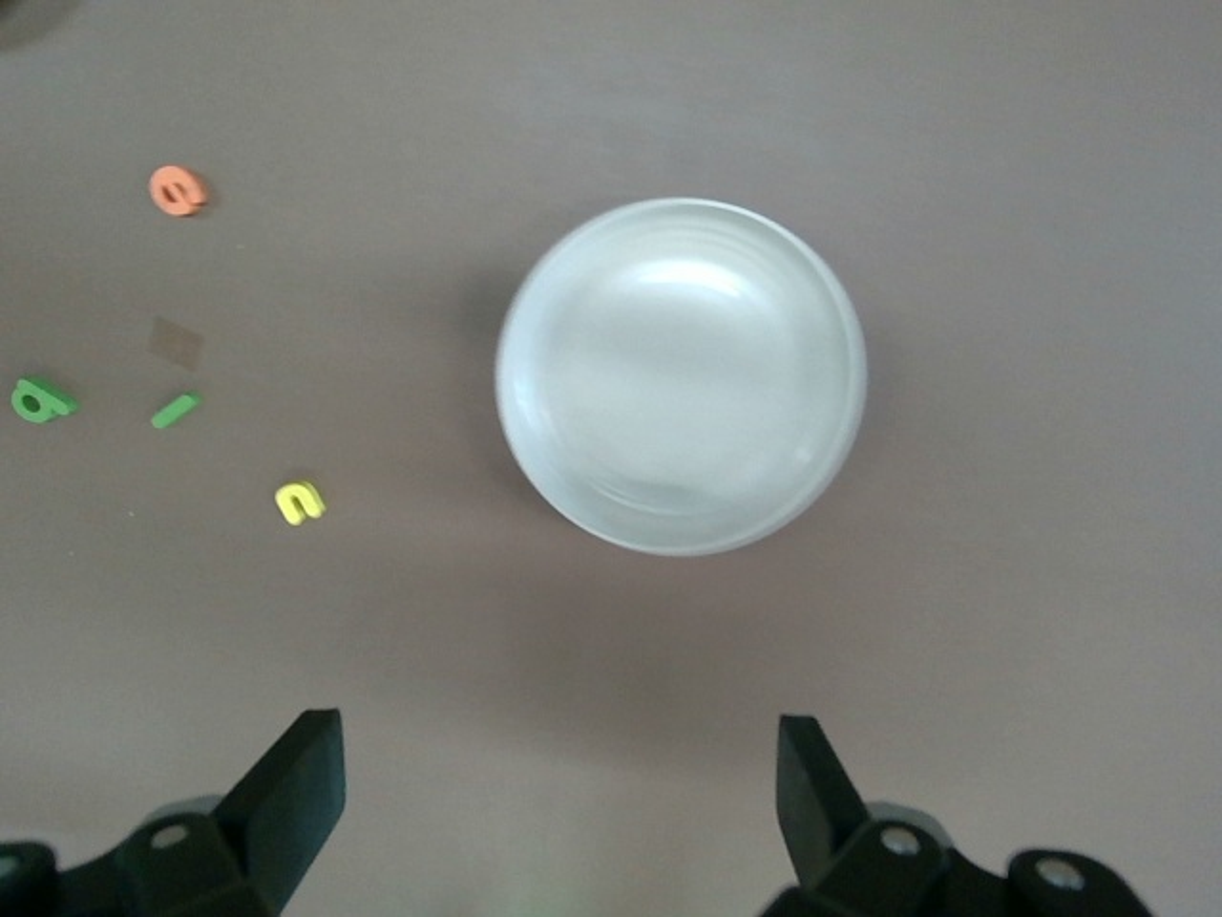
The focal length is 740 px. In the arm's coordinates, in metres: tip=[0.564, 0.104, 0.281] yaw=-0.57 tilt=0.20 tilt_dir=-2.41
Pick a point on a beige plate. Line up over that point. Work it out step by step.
Beige plate: pixel (682, 373)
Where the gripper would land: (616, 417)
Offset right in the picture ~ 0.038 m
Offset up in the picture ~ 0.026 m
Picture right, in the arm's axes = (cos(yaw), sin(yaw)) = (cos(-0.57), sin(-0.57)) = (0.842, -0.540)
Picture up, in the arm's axes = (-sin(yaw), cos(yaw)) = (0.540, 0.842)
Move = offset right * picture right + offset up * picture up = 0.038 * (0.842, -0.540) + 0.026 * (0.540, 0.842) = (0.046, 0.001) m
Target = tip + move = (0.564, 0.104) + (0.046, 0.001) = (0.610, 0.105) m
Length of the move = sqrt(0.046**2 + 0.001**2) = 0.046 m
Lined up to begin with (within 0.02 m)? 0.046 >= 0.02, so no
